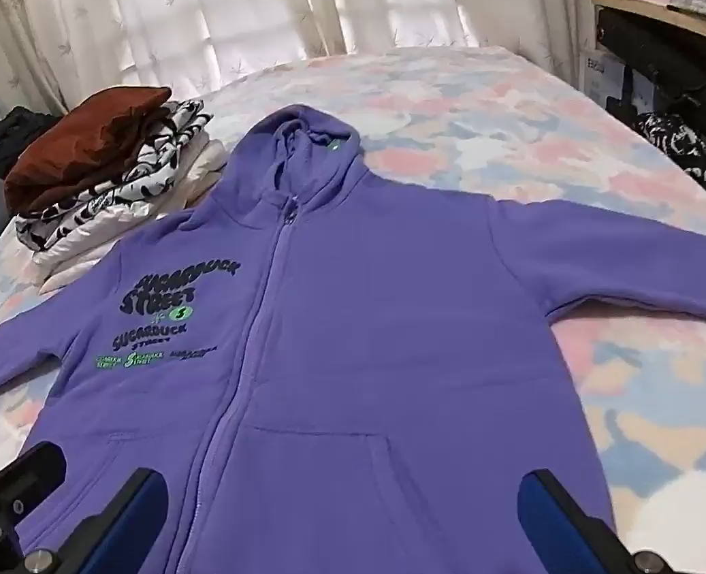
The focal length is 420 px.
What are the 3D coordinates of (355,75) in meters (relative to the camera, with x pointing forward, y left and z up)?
(1.003, -0.008, 0.561)

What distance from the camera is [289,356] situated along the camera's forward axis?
339mm

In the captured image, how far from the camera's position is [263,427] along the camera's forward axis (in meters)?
0.28

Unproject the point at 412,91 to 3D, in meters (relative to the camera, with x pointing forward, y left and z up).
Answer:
(0.829, -0.129, 0.427)

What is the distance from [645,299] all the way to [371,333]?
0.25 meters

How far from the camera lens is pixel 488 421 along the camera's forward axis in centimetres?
25.5

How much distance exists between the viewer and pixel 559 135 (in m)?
0.60

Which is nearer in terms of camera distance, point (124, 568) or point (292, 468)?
point (124, 568)

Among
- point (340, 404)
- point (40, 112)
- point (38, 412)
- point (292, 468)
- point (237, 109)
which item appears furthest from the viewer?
point (40, 112)

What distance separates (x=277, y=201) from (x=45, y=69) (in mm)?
1401

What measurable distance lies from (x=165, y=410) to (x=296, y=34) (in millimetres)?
1374

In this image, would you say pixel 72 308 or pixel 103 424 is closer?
pixel 103 424

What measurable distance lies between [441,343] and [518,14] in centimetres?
122.3

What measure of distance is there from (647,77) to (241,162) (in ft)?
3.35

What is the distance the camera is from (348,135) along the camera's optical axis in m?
0.63

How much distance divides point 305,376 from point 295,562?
0.493 feet

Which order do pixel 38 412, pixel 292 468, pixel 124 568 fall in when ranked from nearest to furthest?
1. pixel 124 568
2. pixel 292 468
3. pixel 38 412

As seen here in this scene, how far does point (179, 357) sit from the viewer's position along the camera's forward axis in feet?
1.19

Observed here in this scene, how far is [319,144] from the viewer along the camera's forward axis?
678 mm

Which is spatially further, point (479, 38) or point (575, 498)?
point (479, 38)

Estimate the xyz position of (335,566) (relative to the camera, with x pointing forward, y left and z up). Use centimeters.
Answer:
(19.0, 0.9, -15.1)

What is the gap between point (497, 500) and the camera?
20.7cm

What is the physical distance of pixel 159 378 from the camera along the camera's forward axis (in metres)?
0.34
